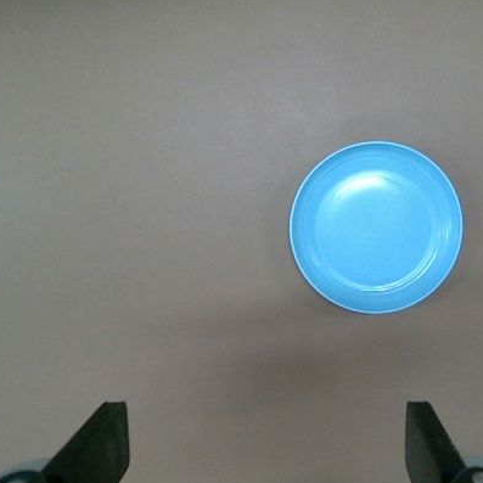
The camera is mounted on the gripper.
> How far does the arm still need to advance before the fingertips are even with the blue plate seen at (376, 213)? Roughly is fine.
40 centimetres.
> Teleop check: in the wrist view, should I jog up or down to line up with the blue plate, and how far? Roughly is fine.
Up by 5 centimetres.
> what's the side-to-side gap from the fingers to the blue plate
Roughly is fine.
Right by 10 centimetres.
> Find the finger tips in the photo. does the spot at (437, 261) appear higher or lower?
Higher.
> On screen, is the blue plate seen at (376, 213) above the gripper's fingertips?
Yes.
